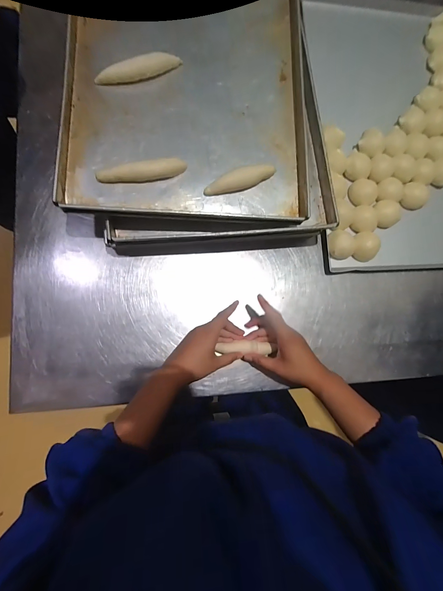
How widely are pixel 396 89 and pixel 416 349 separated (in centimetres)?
54.7

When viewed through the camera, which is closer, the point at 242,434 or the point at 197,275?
the point at 242,434

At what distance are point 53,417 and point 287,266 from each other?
213.4cm

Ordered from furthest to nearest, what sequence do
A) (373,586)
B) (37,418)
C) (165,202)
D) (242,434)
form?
(37,418) > (165,202) > (242,434) > (373,586)

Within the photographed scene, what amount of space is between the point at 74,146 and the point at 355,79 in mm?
600

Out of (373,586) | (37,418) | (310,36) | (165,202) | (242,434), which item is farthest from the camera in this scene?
(37,418)

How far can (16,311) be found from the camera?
43.7cm

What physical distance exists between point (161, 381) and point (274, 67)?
0.56 meters

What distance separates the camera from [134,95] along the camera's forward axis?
44.4 cm

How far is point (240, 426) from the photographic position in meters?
0.33

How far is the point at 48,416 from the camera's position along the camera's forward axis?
1.92 metres

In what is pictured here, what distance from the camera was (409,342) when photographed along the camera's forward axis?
530mm

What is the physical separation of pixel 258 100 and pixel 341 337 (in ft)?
1.47

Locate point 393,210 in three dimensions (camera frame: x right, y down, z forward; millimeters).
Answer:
(329, -164, 527)

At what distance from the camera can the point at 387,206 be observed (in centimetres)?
52.6

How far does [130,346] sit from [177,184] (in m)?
0.28

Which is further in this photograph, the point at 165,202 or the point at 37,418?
the point at 37,418

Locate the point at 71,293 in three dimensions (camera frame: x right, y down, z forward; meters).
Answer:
(-0.248, -0.004, 0.454)

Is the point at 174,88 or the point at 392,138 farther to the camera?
the point at 392,138

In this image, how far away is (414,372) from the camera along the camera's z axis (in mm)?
523

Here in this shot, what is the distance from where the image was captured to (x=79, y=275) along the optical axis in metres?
0.46

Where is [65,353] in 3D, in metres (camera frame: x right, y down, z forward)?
(-0.253, 0.093, 0.444)

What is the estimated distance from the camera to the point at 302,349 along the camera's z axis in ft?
1.42
